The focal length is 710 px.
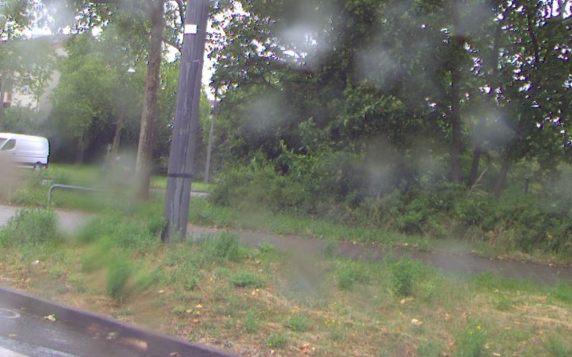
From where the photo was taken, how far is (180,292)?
23.9ft

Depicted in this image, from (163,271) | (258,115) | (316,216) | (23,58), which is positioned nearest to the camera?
(163,271)

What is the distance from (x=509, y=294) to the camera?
879 cm

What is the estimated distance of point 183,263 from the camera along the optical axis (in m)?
8.40

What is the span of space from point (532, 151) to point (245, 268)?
36.7 feet

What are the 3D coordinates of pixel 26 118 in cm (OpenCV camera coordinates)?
(-2684, -596, 7076)

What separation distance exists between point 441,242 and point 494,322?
737 centimetres

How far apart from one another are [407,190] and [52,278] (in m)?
11.7

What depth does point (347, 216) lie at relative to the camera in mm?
17387

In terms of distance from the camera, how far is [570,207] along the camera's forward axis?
15060 mm

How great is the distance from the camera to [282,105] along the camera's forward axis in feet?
103

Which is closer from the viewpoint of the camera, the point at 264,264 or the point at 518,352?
the point at 518,352

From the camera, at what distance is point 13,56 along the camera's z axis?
171ft

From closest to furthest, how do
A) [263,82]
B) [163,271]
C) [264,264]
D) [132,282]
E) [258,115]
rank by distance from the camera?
[132,282] → [163,271] → [264,264] → [258,115] → [263,82]

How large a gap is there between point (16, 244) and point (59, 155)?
67.9 meters

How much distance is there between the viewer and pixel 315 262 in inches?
370

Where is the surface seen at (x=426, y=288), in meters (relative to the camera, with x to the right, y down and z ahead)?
(1.59, 1.22, 8.41)

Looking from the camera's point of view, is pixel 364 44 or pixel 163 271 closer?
pixel 163 271

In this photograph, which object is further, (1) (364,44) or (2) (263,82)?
(2) (263,82)

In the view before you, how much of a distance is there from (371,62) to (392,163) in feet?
9.52

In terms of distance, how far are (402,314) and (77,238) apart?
5.05m

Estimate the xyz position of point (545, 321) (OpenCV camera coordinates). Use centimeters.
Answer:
(260, 140, 753)

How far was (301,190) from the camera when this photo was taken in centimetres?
1824
